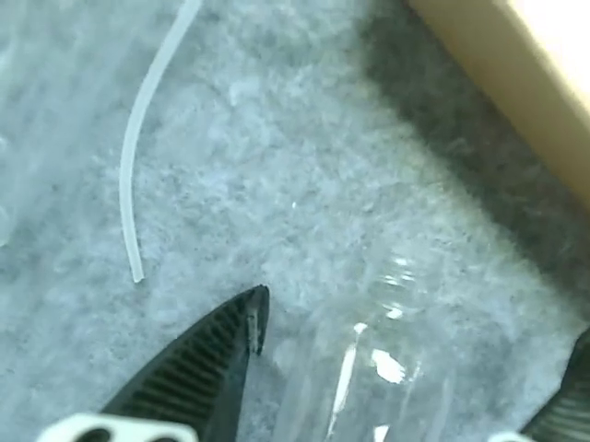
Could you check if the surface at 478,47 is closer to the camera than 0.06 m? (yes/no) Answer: no
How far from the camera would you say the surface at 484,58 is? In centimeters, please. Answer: about 9.2 cm
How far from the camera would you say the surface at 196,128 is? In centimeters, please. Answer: about 11.5 cm
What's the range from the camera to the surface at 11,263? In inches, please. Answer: about 4.9 in
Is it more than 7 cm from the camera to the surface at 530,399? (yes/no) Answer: yes
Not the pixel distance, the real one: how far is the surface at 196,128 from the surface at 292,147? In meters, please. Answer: about 0.027 m
